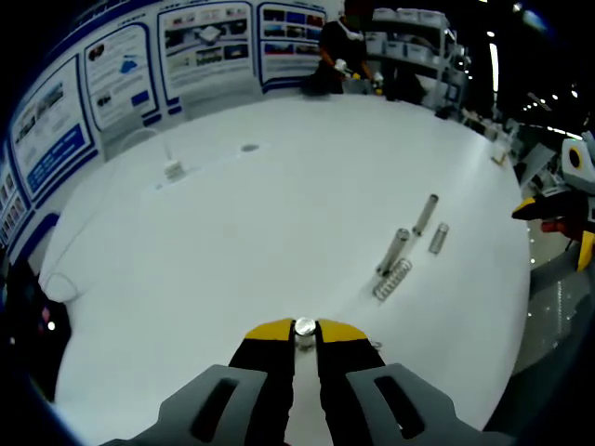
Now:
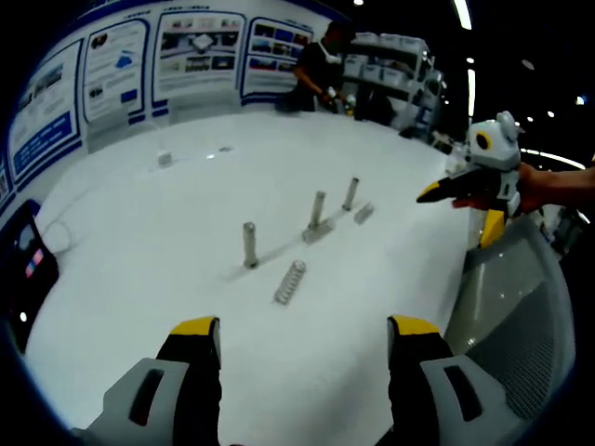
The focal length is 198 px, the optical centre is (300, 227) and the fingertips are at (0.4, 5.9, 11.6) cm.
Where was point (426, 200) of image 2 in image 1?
[519, 217]
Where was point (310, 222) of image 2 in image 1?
[381, 266]
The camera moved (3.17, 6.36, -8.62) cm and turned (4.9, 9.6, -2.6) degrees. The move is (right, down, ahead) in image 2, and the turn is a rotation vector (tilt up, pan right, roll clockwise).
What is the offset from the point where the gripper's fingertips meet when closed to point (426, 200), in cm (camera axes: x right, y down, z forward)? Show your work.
Match in image 1: (519, 217)
Lens distortion: too large to triangulate
Estimated depth ~ 25.9 cm
Right of the camera ~ 19.4 cm
Down from the camera ~ -4.2 cm
From the fingertips = (right, down, depth) - fingertips = (19.4, -4.2, 25.9) - (0.4, 5.9, 11.6) = (19.0, -10.1, 14.3) cm
Would closing now pinch that exact spot? no
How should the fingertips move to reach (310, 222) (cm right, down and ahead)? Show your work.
Match in image 1: (381, 266)
Lens distortion: small
Corrected for the turn = (381, 266) rotated by (-4.9, -9.6, 2.6) degrees = (344, 284)
Shift in y = 284 - 222 = 62 px
Pixels from centre = 284 - 227 = 57 px
Depth = (focal length * move down - pixels from centre * move ahead) / shift = (198 * 6.36 - 57 * (-8.62)) / 62 = (1259.28 - (-491.34)) / 62 = 1750.62 / 62 = 28.2 cm
Right of the camera = (x - centre x) * depth / focal length = (310 - 300) * 28.2 / 198 = 1.4 cm
Down from the camera = (y - centre y) * depth / focal length = (222 - 227) * 28.2 / 198 = -0.7 cm
From the fingertips = (right, down, depth) - fingertips = (1.4, -0.7, 28.2) - (0.4, 5.9, 11.6) = (1.0, -6.6, 16.6) cm
Would closing now pinch that exact spot? no
